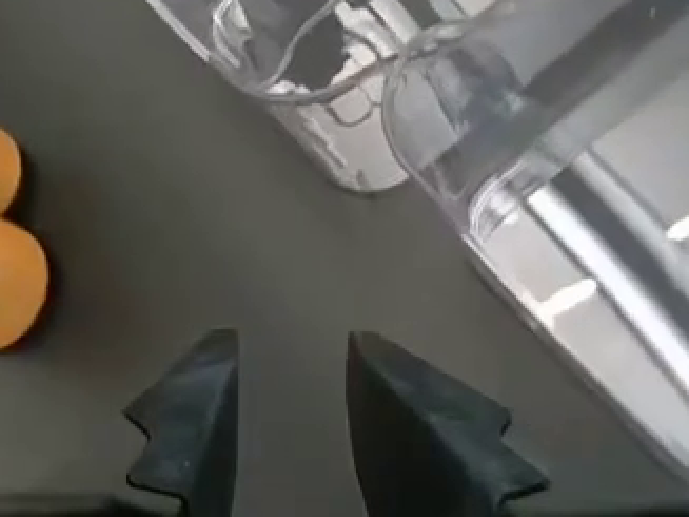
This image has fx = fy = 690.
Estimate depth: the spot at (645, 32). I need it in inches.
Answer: about 11.6 in
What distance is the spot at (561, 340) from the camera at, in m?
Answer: about 0.267 m
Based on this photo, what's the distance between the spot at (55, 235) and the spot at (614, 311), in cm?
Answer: about 25.6 cm
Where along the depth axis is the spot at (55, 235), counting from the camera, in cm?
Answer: about 33.6 cm
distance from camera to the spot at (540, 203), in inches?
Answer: about 11.1 in
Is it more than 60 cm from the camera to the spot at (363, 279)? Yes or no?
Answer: no
